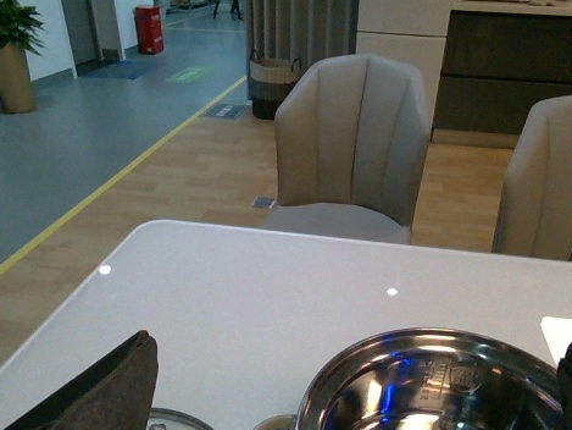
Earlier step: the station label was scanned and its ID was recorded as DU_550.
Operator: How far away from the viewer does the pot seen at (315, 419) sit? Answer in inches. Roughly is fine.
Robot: Approximately 13 in
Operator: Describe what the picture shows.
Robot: A shiny metal bowl-like object sits on a glossy white table with upholstered chairs behind it, in a large indoor space with wooden and blue-grey flooring.
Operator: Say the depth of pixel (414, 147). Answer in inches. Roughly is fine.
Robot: Approximately 55 in
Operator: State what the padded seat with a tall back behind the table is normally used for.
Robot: Sitting on
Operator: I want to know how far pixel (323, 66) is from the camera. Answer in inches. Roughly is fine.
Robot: Approximately 61 in
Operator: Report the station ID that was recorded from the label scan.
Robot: DU_550
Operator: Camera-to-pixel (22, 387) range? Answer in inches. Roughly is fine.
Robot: Approximately 22 in
